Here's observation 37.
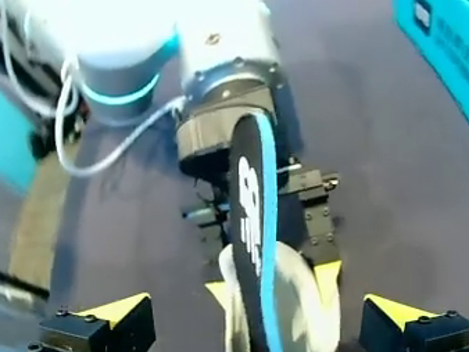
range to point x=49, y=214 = 1.75 meters.
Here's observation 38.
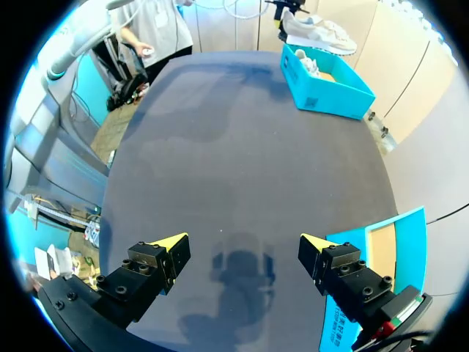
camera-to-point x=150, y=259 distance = 0.06 meters.
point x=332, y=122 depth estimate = 0.45 meters.
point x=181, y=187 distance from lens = 0.36 meters.
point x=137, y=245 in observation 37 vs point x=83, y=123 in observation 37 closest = Point x=137, y=245 in observation 37.
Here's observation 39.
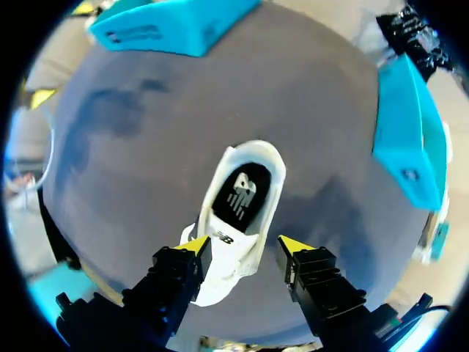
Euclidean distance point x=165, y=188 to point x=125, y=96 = 0.22 meters.
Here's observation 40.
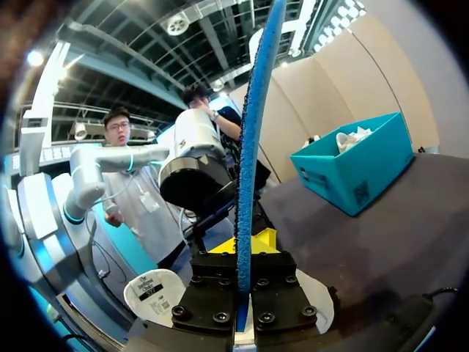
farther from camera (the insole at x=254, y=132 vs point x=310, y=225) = Point x=310, y=225.
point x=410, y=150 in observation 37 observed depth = 0.29 meters.
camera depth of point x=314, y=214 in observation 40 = 0.38 meters.
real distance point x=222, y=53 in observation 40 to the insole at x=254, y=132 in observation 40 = 5.63 meters.
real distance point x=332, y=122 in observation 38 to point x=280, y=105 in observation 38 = 0.20 meters.
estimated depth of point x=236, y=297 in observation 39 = 0.26 meters.
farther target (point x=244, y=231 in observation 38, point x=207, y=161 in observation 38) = Point x=207, y=161 in observation 38.
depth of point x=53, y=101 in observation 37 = 2.16 meters.
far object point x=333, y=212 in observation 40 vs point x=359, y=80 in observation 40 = Point x=359, y=80 in observation 40.
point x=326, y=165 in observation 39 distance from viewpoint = 0.25 meters.
